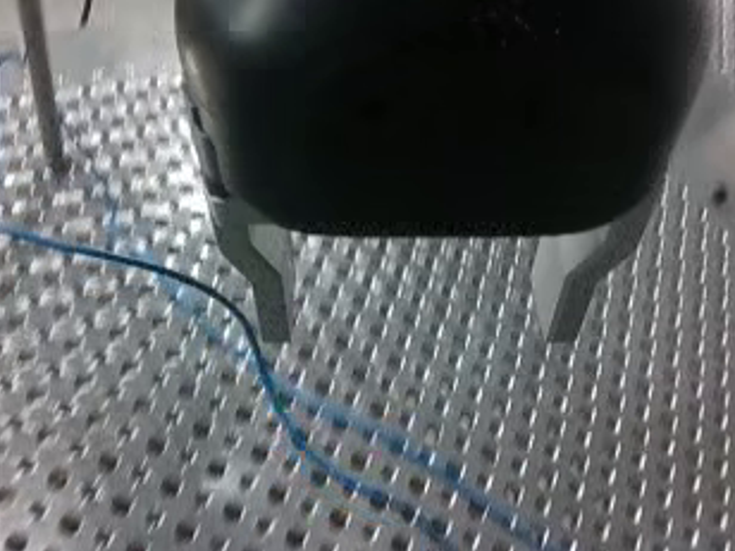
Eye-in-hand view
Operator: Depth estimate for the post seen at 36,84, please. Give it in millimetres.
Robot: Looks like 356 millimetres.
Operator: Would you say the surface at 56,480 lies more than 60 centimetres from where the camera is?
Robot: No
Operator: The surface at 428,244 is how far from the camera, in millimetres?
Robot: It's roughly 416 millimetres from the lens.
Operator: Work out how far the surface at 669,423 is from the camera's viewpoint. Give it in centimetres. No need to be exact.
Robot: Close to 37 centimetres.
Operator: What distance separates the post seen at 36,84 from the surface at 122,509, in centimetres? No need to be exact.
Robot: Somewhere around 21 centimetres.
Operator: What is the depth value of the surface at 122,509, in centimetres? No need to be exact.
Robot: 30 centimetres from the camera.
